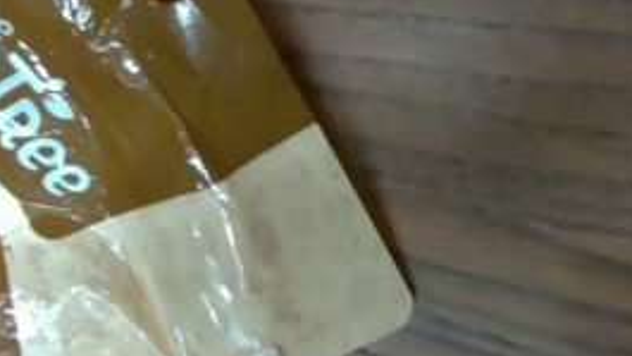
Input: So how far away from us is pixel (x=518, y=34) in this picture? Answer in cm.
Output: 13.8 cm.
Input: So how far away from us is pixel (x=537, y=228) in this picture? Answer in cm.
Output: 14.6 cm.
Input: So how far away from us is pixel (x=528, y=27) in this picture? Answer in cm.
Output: 13.8 cm.
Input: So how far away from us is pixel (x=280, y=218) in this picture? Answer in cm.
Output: 15.0 cm.
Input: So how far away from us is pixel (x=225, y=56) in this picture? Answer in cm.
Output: 14.3 cm.
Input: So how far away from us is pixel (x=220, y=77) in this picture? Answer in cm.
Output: 14.3 cm.
